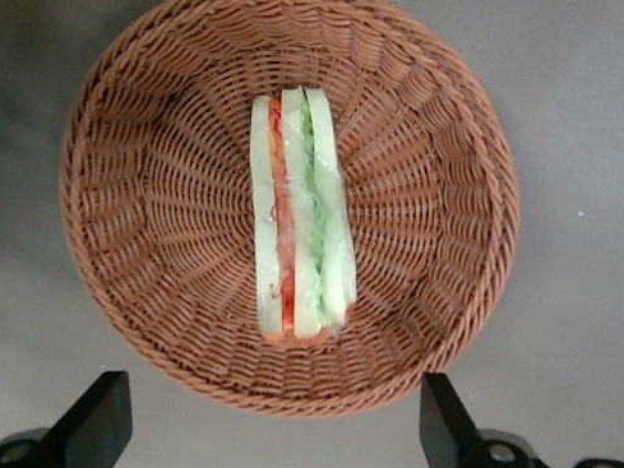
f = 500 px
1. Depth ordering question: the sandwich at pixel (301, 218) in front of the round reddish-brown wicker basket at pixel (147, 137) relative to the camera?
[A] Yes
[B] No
A
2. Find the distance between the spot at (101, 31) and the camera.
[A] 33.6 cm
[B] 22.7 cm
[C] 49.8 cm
A
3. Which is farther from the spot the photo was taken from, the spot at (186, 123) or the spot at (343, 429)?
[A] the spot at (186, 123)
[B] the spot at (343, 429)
B
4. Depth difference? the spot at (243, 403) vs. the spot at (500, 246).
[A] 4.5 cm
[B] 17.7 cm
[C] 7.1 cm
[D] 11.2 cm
C
